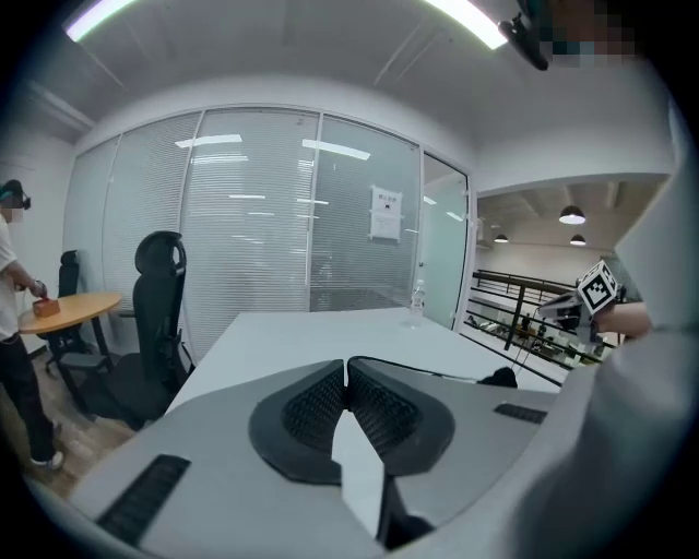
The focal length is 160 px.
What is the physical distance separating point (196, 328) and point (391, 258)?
187.1 cm

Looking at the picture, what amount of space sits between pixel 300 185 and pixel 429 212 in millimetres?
1465

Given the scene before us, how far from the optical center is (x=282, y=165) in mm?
1110

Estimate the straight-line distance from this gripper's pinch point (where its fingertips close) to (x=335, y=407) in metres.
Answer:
0.04

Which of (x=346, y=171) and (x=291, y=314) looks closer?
(x=291, y=314)

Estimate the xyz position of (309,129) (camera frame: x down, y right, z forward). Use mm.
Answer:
(-1307, -323, 1111)

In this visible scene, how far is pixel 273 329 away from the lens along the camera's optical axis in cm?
64.0

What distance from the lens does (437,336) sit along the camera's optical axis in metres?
0.64

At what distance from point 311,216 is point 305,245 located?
0.24m

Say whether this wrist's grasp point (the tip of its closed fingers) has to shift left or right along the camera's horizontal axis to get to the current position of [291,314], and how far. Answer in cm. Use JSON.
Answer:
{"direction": "left", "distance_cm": 29.6}

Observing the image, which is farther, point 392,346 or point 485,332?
point 485,332

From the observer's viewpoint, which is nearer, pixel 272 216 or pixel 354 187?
pixel 272 216

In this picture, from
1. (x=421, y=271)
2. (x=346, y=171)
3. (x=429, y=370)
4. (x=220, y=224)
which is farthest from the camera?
(x=421, y=271)

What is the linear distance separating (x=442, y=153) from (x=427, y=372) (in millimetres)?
2346

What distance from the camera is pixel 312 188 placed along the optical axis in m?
1.21

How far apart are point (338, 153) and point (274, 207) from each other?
28.78 inches

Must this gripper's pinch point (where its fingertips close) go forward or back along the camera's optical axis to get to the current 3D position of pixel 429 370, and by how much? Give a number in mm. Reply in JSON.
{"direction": "forward", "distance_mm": 314}

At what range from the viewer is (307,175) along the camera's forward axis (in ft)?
3.89

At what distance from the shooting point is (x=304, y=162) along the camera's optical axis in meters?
1.16

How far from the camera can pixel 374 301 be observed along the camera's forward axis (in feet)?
5.14

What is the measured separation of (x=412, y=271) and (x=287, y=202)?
4.440ft

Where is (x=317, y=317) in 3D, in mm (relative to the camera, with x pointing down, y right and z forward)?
(189, -151, 817)

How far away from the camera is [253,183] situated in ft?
3.51

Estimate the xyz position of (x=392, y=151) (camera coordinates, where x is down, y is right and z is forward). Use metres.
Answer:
(-1.295, 0.456, 1.371)

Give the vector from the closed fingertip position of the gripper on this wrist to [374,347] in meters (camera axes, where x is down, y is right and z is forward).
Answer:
(0.189, 0.088, 0.449)

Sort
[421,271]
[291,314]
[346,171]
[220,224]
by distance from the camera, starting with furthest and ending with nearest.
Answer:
[421,271], [346,171], [220,224], [291,314]

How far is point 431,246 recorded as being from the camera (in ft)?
6.06
